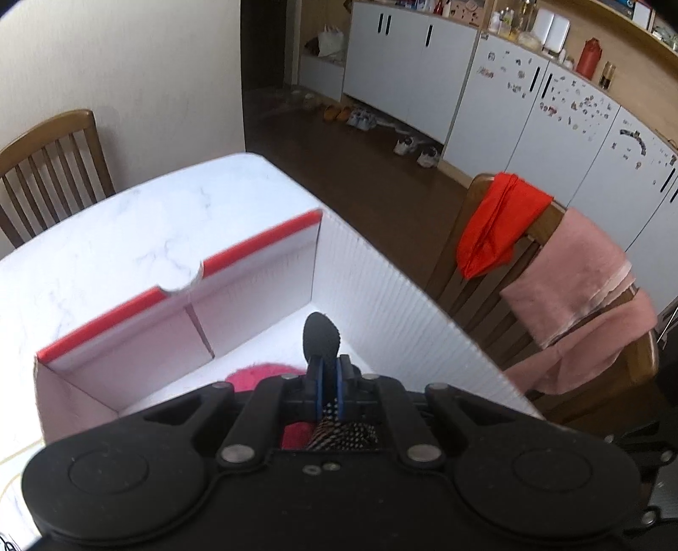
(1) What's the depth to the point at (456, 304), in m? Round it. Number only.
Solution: 0.62
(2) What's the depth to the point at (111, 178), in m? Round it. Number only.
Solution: 0.84
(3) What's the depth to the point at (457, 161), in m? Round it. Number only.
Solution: 1.67
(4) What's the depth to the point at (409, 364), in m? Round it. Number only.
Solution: 0.19
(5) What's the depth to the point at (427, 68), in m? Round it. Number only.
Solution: 1.47
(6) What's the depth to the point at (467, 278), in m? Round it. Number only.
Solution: 0.51
